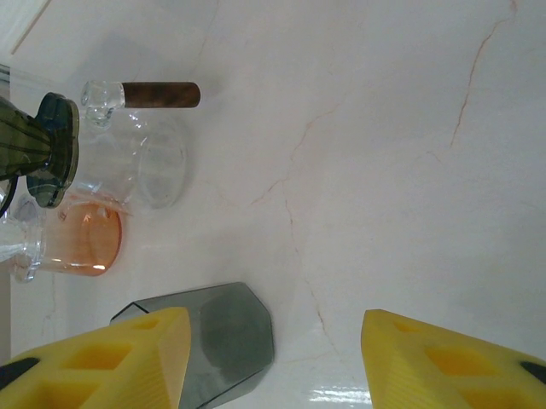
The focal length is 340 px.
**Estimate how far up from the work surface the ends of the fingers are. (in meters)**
about 0.143 metres

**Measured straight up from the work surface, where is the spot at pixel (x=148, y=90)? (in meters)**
about 0.070 metres

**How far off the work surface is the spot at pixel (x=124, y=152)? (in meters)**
about 0.055 metres

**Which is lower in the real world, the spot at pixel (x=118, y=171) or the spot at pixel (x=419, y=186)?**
the spot at pixel (x=419, y=186)

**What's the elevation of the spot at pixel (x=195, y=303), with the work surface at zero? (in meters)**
about 0.060 metres

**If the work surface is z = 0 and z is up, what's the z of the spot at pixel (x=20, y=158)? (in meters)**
about 0.141 metres

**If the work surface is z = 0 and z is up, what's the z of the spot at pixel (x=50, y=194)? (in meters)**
about 0.116 metres

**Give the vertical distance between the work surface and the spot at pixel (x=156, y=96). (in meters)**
about 0.063 metres

